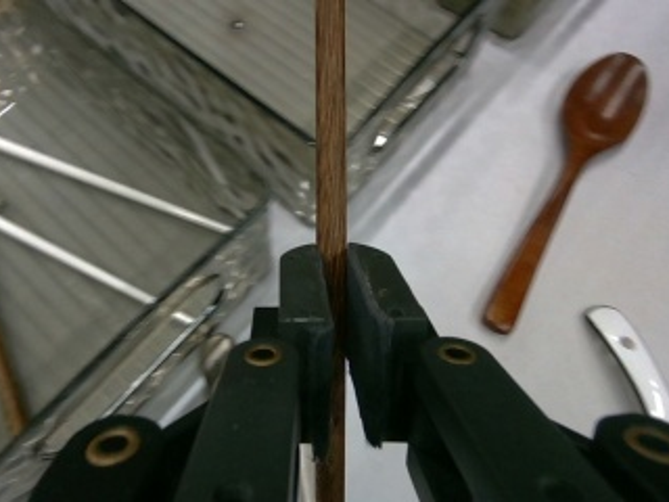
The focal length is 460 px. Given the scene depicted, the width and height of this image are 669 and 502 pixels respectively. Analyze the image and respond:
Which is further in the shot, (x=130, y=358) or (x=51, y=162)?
(x=51, y=162)

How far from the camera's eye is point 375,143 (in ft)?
0.667

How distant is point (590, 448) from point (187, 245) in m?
0.197

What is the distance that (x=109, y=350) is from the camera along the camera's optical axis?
13.0 centimetres

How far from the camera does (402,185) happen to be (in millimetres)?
249

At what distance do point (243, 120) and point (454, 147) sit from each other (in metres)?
0.129

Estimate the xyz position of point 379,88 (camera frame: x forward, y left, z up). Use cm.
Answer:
(27.0, -2.6, 9.5)

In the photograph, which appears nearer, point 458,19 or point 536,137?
point 458,19

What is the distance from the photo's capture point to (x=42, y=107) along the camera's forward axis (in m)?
0.245

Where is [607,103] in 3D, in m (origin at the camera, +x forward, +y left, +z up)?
(0.260, -0.148, 0.081)

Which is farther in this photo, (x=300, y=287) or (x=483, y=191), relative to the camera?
(x=483, y=191)

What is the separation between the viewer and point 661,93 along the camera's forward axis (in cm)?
28.9

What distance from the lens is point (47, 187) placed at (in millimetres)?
227

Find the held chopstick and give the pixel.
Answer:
[331, 126]

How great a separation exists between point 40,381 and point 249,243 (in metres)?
0.121

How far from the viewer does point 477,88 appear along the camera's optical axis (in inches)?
10.94

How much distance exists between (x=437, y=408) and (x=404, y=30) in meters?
0.278

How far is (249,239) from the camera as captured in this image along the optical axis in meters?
0.166
